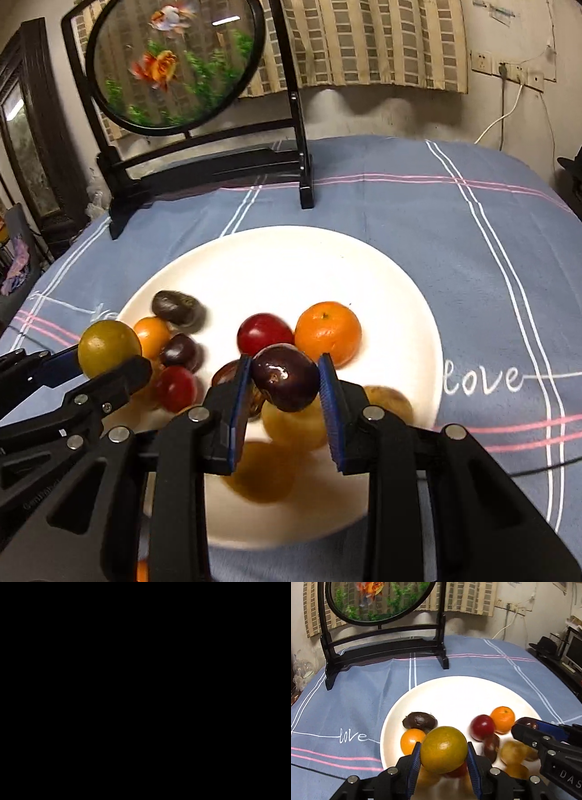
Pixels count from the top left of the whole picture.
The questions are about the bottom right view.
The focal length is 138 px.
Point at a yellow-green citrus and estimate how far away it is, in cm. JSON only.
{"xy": [443, 749], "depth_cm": 9.4}
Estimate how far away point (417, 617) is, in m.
0.803
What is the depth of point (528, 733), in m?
0.115
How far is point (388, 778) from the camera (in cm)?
6.7
